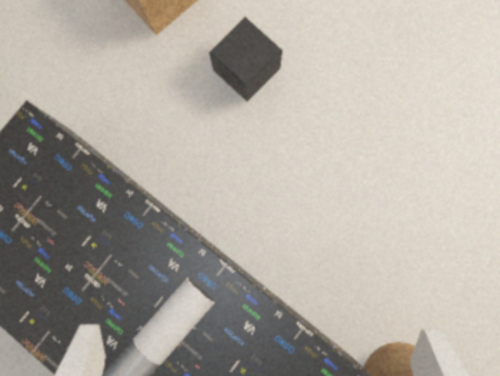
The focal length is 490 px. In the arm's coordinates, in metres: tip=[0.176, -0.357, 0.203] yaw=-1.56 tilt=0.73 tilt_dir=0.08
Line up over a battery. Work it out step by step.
Battery: pixel (155, 342)
Where the gripper would land if lowered vertically: (258, 303)
Error right in the image ~ -0.049 m
Error up in the image ~ -0.017 m
Image right, in the arm's axes = (cos(yaw), sin(yaw)) = (cos(-1.56), sin(-1.56)) = (0.011, -1.000)
Image up, in the arm's axes = (-sin(yaw), cos(yaw)) = (1.000, 0.011)
Move = error right * image right + error up * image up = -0.049 * (0.011, -1.000) + (-0.017) * (1.000, 0.011) = (-0.018, 0.049) m
Target = tip + move = (0.176, -0.357) + (-0.018, 0.049) = (0.158, -0.308) m
Length of the move = sqrt((-0.018)**2 + 0.049**2) = 0.052 m
Lined up to begin with (within 0.02 m)? 0.052 >= 0.02, so no
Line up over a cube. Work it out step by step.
Cube: pixel (246, 59)
Where the gripper would land if lowered vertically: (258, 303)
Error right in the image ~ -0.007 m
Error up in the image ~ 0.144 m
Image right, in the arm's axes = (cos(yaw), sin(yaw)) = (cos(-1.56), sin(-1.56)) = (0.011, -1.000)
Image up, in the arm's axes = (-sin(yaw), cos(yaw)) = (1.000, 0.011)
Move = error right * image right + error up * image up = -0.007 * (0.011, -1.000) + 0.144 * (1.000, 0.011) = (0.144, 0.009) m
Target = tip + move = (0.176, -0.357) + (0.144, 0.009) = (0.320, -0.348) m
Length of the move = sqrt(0.144**2 + 0.009**2) = 0.144 m
Lined up to begin with (within 0.02 m)? 0.144 >= 0.02, so no
